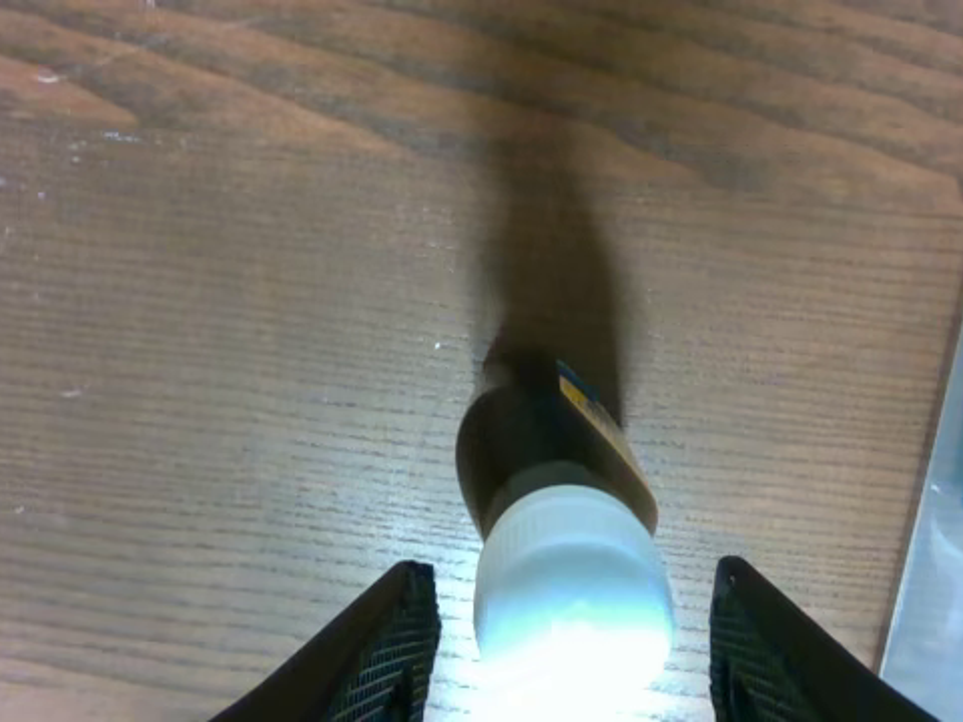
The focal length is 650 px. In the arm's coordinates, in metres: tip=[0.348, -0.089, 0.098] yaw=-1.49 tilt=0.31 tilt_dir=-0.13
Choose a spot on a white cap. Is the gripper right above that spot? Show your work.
White cap: at (572, 580)
Spot straight below the gripper: (550, 592)
Gap right in the picture ≈ 0.002 m
Gap up in the picture ≈ 0.004 m
Picture right, in the arm's axes = (cos(yaw), sin(yaw)) = (cos(-1.49), sin(-1.49)) = (0.081, -0.997)
Picture up, in the arm's axes = (-sin(yaw), cos(yaw)) = (0.997, 0.081)
Move = gap right × picture right + gap up × picture up = 0.002 × (0.081, -0.997) + 0.004 × (0.997, 0.081) = (0.004, -0.002) m
Goal = tip + move = (0.348, -0.089) + (0.004, -0.002) = (0.352, -0.091) m
Distance to move = √(0.004² + (-0.002)²) = 0.004 m
Lined up (within 0.02 m)? 0.004 < 0.02, so yes
